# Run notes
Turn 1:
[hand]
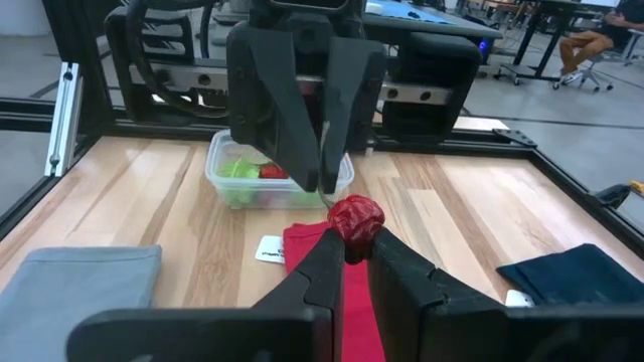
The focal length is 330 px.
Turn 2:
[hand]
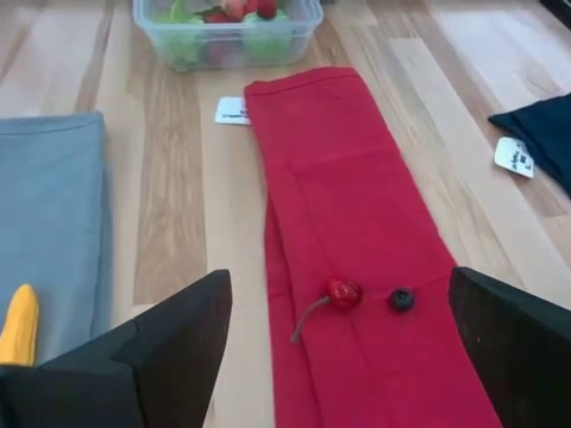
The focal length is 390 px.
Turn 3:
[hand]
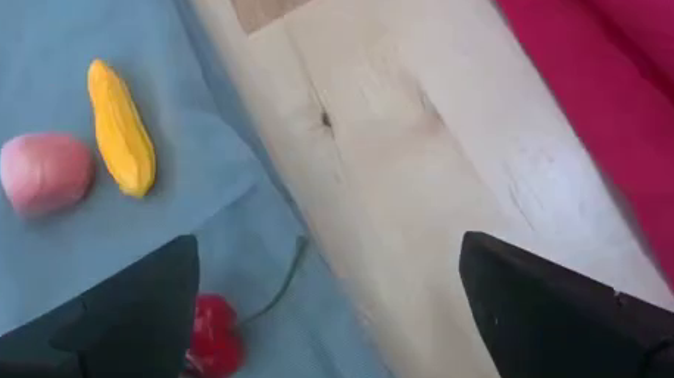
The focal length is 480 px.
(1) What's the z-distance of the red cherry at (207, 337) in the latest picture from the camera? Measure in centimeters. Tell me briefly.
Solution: Depth: 13.0 cm.
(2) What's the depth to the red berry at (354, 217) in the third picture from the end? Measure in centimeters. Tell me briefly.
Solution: Somewhere near 9.7 cm.
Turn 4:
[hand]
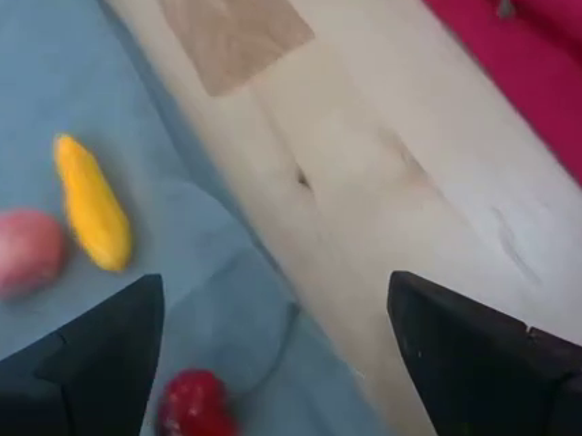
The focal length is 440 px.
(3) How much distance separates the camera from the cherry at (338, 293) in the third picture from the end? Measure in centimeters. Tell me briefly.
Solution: Roughly 23.2 cm.
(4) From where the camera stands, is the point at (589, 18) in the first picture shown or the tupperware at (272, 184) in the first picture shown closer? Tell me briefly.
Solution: The tupperware at (272, 184) in the first picture shown, I think.
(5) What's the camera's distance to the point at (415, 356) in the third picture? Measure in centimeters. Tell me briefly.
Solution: Depth: 13.8 cm.
